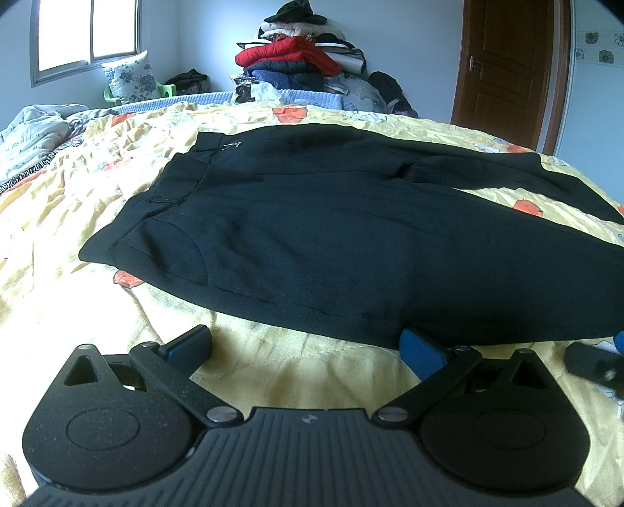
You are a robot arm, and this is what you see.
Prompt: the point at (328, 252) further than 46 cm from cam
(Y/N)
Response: N

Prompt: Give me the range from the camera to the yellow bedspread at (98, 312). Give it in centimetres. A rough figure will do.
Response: 15 cm

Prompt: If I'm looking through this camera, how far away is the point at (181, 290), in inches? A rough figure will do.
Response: 6 in

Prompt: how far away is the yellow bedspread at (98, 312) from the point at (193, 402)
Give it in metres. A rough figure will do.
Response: 0.13 m

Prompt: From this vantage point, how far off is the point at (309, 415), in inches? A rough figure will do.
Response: 2 in

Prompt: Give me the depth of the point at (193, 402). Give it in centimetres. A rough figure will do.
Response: 6 cm

